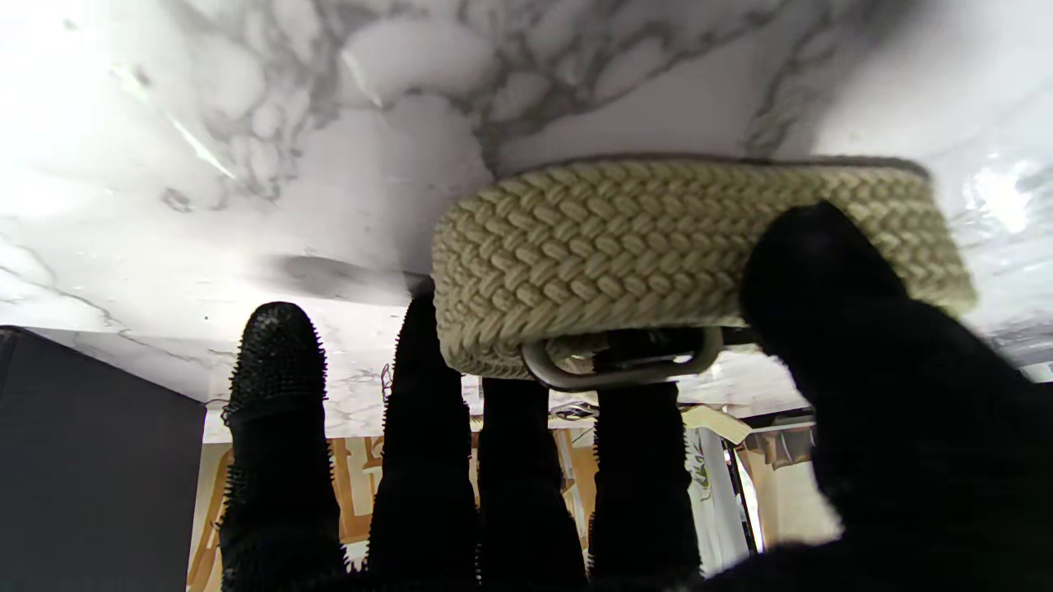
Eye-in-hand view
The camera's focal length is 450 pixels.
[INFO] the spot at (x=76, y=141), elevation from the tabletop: 0 centimeters.
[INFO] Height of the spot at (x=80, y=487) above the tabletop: 4 centimeters.
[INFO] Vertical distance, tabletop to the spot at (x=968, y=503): 7 centimeters.
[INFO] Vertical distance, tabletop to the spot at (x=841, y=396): 5 centimeters.
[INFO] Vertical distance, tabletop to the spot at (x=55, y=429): 3 centimeters.
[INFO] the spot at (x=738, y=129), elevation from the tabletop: 0 centimeters.
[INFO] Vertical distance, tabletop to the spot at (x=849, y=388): 5 centimeters.
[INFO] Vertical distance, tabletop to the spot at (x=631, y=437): 5 centimeters.
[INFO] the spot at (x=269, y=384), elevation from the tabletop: 3 centimeters.
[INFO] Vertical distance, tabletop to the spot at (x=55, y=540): 6 centimeters.
